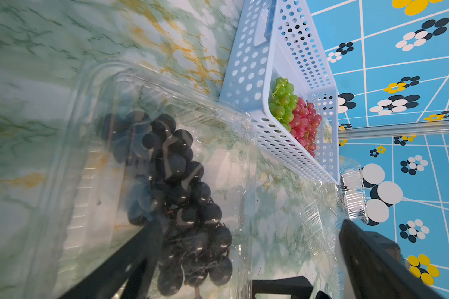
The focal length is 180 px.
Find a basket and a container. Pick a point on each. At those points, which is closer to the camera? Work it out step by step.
Basket: at (268, 60), depth ≈ 19.1 cm
Container: at (106, 189), depth ≈ 13.7 cm
Compare the depths: 13.7 < 19.1
Closer to the camera: container
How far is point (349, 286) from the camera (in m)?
0.092
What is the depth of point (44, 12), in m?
0.120
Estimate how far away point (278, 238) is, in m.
0.339
